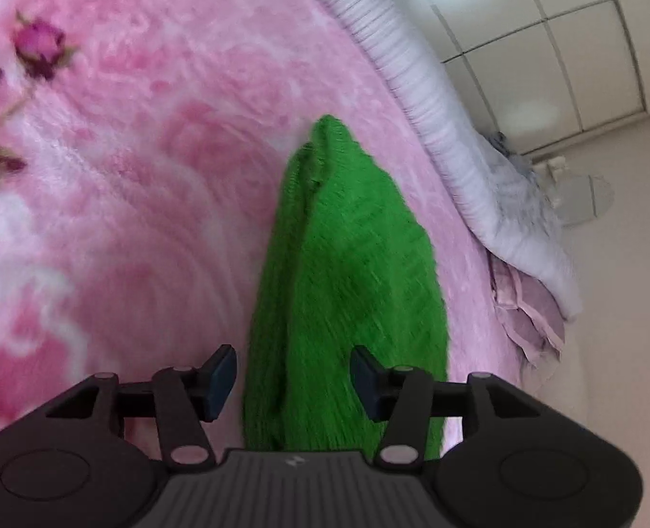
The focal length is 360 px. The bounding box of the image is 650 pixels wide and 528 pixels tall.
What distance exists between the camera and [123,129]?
0.148 meters

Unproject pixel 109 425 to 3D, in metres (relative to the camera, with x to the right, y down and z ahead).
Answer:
(-0.048, 0.036, 0.065)

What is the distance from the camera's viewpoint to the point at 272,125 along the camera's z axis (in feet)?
0.896

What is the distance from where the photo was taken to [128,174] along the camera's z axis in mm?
145

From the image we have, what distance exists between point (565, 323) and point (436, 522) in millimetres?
1445

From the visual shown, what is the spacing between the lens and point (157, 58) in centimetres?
18.1

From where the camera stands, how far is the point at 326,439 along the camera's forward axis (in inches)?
6.14

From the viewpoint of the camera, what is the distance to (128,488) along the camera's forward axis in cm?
4.6

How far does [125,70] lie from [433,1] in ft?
6.746

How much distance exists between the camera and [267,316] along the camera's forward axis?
0.189 m

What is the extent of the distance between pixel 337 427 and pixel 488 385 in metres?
0.094

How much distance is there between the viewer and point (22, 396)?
80mm

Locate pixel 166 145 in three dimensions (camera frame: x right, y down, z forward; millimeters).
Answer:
(-83, -63, 171)

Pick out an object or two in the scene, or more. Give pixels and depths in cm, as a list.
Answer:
- pink blanket (119, 190): 13.9 cm

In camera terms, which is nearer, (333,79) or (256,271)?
(256,271)

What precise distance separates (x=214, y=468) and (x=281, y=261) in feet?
0.516

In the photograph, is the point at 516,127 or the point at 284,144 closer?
the point at 284,144

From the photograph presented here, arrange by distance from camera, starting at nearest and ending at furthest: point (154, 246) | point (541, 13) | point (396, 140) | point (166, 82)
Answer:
point (154, 246), point (166, 82), point (396, 140), point (541, 13)
